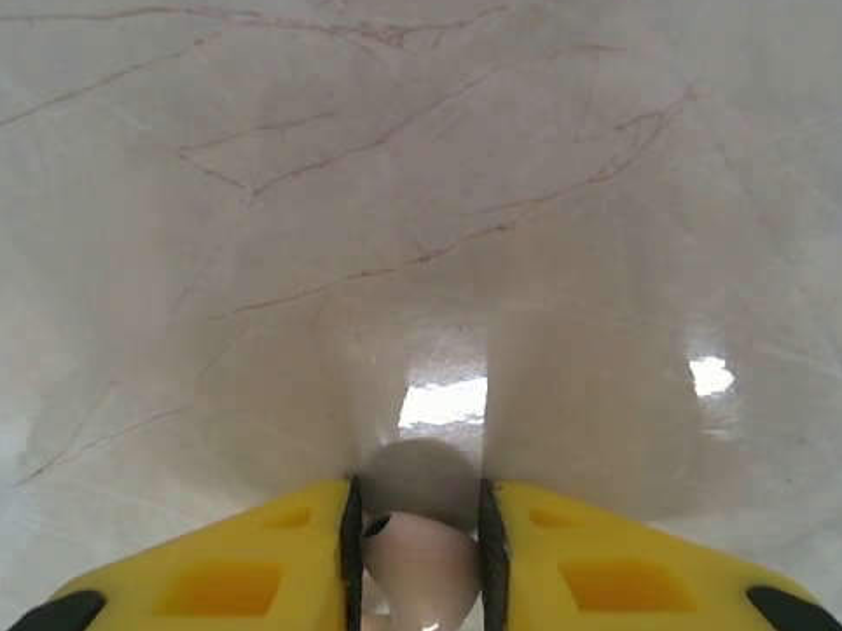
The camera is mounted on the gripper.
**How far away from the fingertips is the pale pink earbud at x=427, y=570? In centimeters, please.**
0.8 cm.

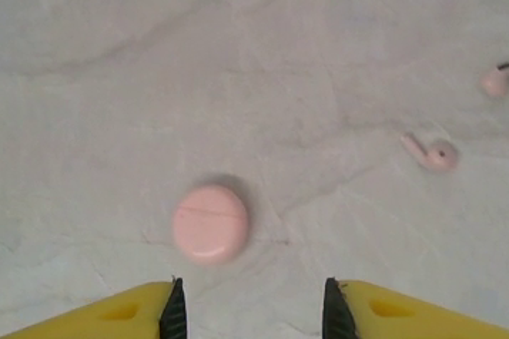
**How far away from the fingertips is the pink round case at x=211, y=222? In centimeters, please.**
25.1 cm.

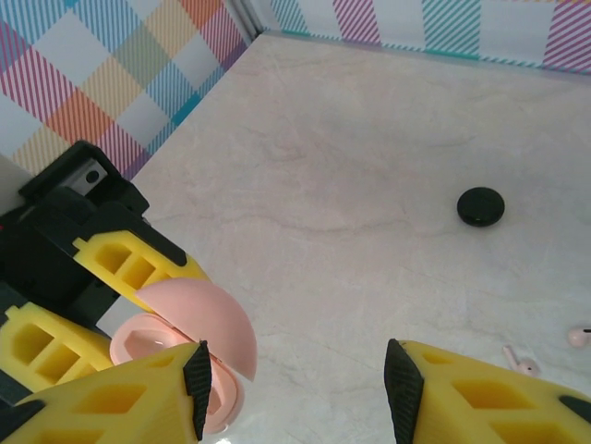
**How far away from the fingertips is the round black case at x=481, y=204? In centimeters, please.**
38.8 cm.

